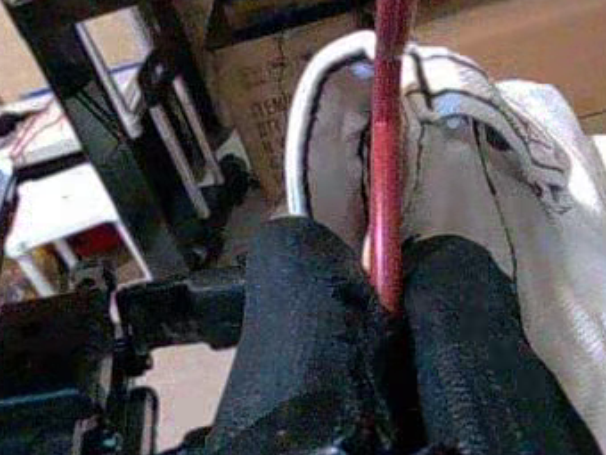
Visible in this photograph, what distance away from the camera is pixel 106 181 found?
3.838ft

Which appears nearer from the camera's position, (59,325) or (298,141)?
(298,141)

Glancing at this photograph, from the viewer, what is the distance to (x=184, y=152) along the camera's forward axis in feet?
4.43

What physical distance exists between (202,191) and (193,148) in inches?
3.34

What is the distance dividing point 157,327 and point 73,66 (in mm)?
935

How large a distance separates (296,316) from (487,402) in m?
0.02

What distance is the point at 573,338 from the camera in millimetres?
137

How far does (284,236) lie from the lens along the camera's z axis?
8.7 centimetres

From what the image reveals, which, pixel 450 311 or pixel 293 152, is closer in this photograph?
pixel 450 311

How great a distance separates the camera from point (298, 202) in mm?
109

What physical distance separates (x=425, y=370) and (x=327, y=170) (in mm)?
47

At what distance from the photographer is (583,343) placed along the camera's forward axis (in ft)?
0.45

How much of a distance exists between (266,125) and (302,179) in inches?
51.29

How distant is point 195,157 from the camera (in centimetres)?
139.7

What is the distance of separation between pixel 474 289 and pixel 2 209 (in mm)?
121

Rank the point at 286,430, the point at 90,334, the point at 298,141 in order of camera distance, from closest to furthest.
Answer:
the point at 286,430 → the point at 298,141 → the point at 90,334

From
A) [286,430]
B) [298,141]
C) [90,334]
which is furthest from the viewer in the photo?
[90,334]

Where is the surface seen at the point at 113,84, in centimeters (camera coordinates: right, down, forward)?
(-30.0, -22.6, 112.7)

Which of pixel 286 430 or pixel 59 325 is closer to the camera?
pixel 286 430

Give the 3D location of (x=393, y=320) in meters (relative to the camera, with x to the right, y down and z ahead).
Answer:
(0.010, 0.010, 0.077)

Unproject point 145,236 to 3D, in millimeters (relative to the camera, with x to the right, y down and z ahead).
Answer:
(-270, 15, 1233)

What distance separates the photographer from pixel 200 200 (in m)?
1.37

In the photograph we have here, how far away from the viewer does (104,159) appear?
3.786 feet
